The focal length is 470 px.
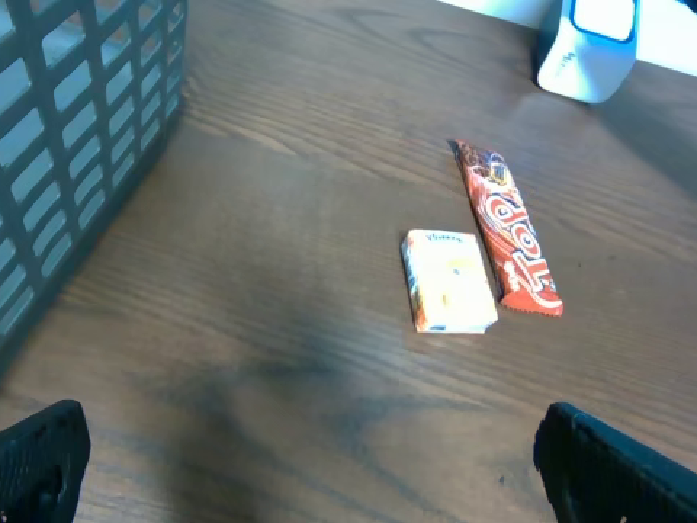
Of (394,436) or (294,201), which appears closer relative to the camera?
(394,436)

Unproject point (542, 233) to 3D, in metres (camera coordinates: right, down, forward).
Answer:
(0.165, -0.024, 0.418)

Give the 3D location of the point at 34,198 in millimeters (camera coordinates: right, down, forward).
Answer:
(-143, -29, 202)

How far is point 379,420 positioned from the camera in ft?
0.967

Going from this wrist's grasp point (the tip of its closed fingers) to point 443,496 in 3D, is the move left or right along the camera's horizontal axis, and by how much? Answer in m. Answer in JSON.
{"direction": "right", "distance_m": 0.064}

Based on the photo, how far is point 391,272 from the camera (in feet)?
1.166

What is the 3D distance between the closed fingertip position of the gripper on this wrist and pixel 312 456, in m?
0.195

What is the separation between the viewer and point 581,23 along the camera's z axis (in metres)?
0.502

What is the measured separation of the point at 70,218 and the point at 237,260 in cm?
11.2

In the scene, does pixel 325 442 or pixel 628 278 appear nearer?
pixel 325 442

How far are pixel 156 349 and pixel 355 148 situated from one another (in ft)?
0.781

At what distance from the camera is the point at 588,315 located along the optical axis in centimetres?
38.3

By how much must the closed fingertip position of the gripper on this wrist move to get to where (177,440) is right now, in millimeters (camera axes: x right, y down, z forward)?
(-87, 67, 162)

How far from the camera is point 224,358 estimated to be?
0.288 meters

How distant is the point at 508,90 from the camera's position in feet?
1.711

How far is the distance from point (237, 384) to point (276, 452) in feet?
0.151

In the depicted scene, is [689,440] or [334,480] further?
[689,440]

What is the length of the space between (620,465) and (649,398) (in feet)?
1.106

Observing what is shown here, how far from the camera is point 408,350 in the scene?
32.5 centimetres

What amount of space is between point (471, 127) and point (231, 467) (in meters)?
0.374

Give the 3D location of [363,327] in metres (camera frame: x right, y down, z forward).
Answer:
(0.009, 0.045, 0.325)

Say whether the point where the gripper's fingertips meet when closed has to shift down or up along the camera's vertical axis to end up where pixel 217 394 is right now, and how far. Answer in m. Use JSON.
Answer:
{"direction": "down", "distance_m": 0.045}

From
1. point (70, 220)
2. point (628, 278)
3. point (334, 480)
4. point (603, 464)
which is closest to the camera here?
point (603, 464)

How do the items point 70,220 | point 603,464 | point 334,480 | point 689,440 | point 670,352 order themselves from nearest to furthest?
point 603,464 < point 70,220 < point 334,480 < point 689,440 < point 670,352

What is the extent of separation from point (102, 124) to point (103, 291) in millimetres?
110

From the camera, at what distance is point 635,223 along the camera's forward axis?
45.5 centimetres

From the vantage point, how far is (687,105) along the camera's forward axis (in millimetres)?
597
